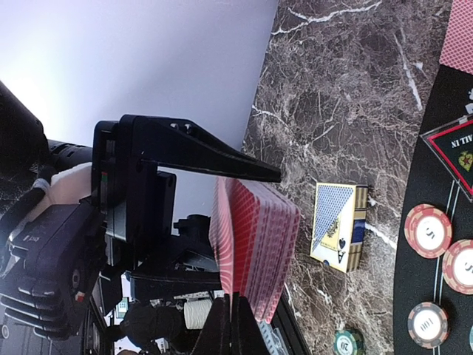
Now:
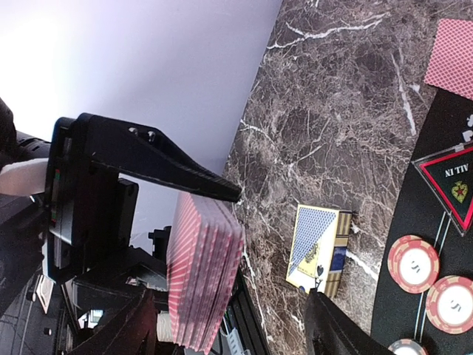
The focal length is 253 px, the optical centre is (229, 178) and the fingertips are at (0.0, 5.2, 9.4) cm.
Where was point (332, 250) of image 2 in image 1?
[352, 223]
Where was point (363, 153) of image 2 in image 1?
[375, 130]
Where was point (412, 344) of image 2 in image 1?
[432, 306]
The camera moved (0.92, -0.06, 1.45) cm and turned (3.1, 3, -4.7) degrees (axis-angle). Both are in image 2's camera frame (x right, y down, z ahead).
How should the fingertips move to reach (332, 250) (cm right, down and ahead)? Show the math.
Same point in image 1: (352, 223)
Lens distortion: too large to triangulate
Depth: about 21.6 cm
Right of the camera: about 9.5 cm
Down from the camera: about 6.7 cm
Offset = (right, down, depth) - fingertips = (9.5, 6.7, 21.6) - (0.0, 5.2, 9.4) = (9.5, 1.5, 12.2) cm
Between the fingers? no
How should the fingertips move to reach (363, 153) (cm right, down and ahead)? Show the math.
Same point in image 1: (375, 130)
Lens distortion: too large to triangulate
Depth: about 21.8 cm
Right of the camera: about 12.8 cm
Down from the camera: about -2.3 cm
Offset = (right, down, depth) - fingertips = (12.8, -2.3, 21.8) - (0.0, 5.2, 9.4) = (12.8, -7.5, 12.4) cm
Between the fingers? no
